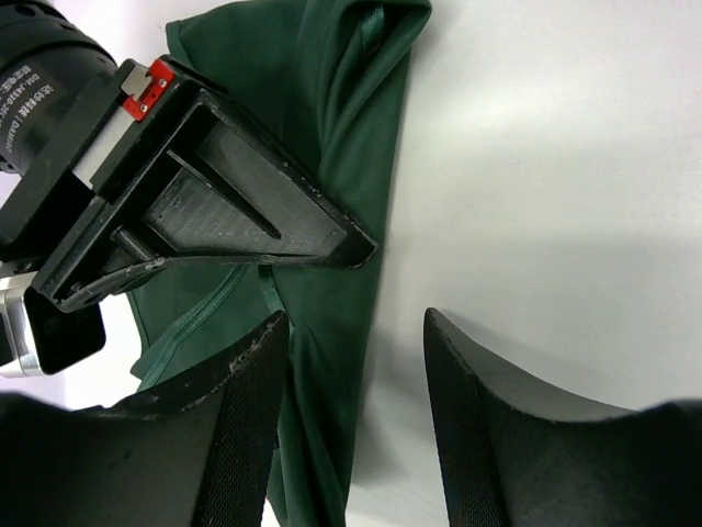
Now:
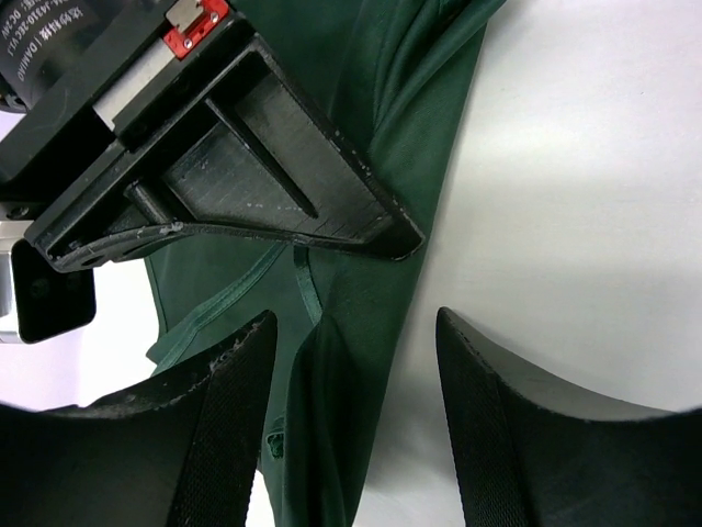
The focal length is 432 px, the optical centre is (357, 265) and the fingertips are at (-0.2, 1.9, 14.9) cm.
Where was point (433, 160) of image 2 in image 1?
[377, 175]
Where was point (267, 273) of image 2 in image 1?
[236, 286]
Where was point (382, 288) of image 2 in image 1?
[344, 294]
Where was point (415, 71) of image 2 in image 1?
[349, 99]
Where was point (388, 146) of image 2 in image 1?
[335, 167]
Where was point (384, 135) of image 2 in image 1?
[330, 158]
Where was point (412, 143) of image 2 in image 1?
[356, 162]
